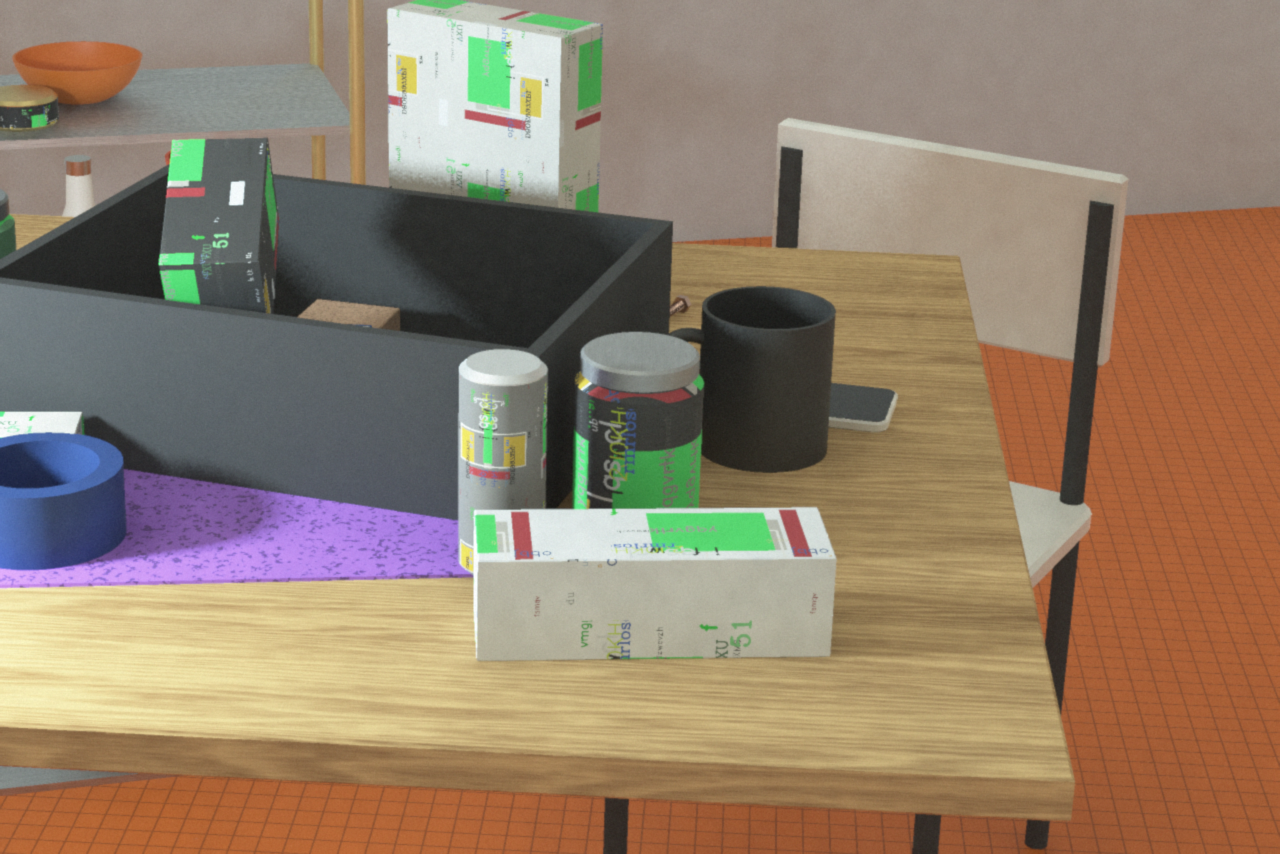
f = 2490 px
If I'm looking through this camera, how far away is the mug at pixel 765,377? 167 cm
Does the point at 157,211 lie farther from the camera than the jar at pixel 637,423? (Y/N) Y
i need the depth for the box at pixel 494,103 201 cm
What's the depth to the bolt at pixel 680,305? 198 cm
